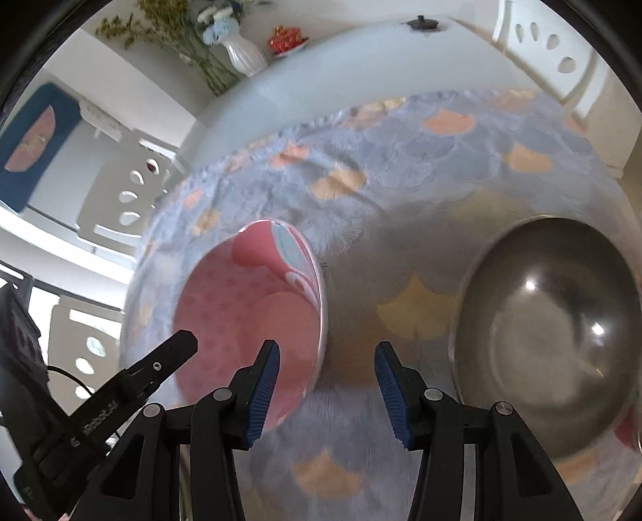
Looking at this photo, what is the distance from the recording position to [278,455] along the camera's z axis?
0.165m

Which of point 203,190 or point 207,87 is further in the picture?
point 207,87

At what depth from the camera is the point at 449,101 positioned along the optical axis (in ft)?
0.646

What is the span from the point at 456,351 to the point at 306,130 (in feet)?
0.990

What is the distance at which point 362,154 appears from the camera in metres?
0.220

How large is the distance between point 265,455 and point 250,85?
2.362ft

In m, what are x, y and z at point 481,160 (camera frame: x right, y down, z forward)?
(0.139, -0.109, 0.164)

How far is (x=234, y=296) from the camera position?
0.196 m

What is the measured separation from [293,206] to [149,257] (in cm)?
31.2

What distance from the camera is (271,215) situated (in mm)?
244

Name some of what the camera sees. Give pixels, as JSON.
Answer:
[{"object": "steel bowl", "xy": [549, 333]}]

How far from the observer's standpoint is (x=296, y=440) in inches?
6.44

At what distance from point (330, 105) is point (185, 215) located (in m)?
0.273

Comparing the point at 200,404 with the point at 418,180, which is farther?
the point at 418,180

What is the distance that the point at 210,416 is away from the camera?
0.063 meters

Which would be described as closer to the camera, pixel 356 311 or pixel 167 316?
pixel 356 311

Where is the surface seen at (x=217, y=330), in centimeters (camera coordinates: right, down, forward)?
(-8.7, 3.8, 19.0)

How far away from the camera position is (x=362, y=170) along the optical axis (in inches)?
8.42
